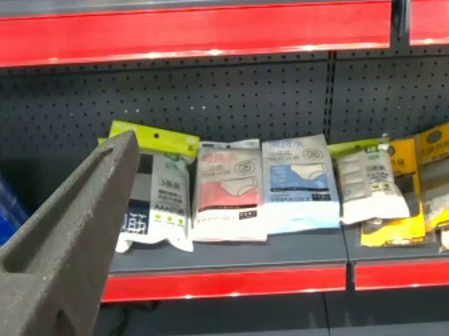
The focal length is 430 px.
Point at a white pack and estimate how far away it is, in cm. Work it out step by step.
Pixel: (227, 194)
Opposite edges: (195, 190), (261, 190)
Size in the image = 261 - 195 = 66 px
Real size: about 11.1 cm
Depth = focal length * real size / size in the image = 430 * 11.1 / 66 = 72.3 cm
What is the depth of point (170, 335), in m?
1.000
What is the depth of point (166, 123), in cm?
81.4
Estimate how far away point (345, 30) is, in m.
0.363
